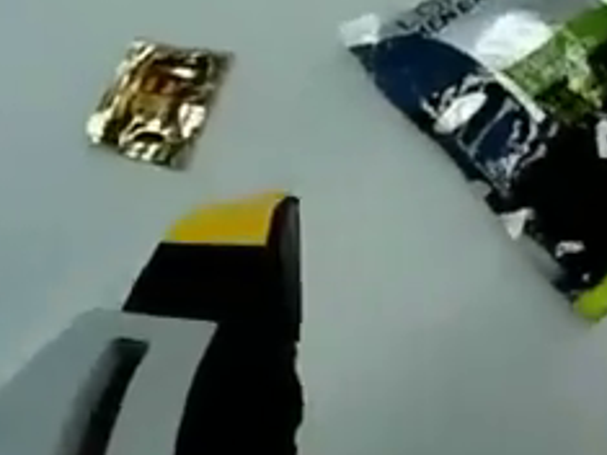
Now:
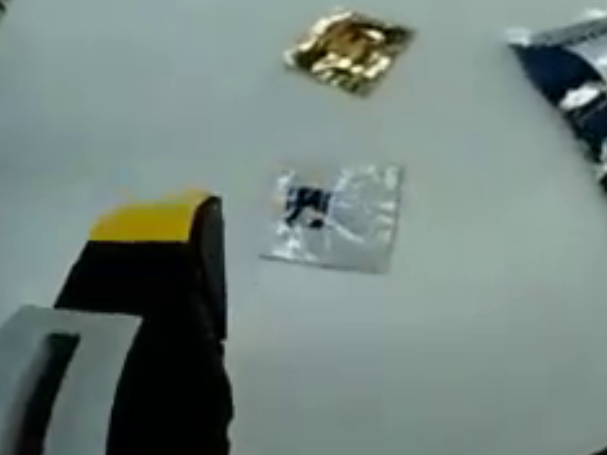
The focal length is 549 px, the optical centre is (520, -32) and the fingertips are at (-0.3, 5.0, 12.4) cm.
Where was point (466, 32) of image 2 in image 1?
[297, 41]
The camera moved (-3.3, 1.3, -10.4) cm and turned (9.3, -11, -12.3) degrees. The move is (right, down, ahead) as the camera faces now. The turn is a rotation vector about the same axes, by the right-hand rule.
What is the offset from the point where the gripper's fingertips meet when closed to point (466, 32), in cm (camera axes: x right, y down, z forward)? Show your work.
Same point in image 1: (297, 41)
Lens distortion: too large to triangulate
Depth by eye ≈ 35.1 cm
Right of the camera = (x - centre x) · depth / focal length = (466 - 520) · 35.1 / 549 = -3.5 cm
Down from the camera = (y - centre y) · depth / focal length = (32 - (-32)) · 35.1 / 549 = 4.1 cm
From the fingertips = (right, down, depth) - fingertips = (-3.5, 4.1, 35.1) - (-0.3, 5.0, 12.4) = (-3.2, -0.9, 22.7) cm
Between the fingers? no
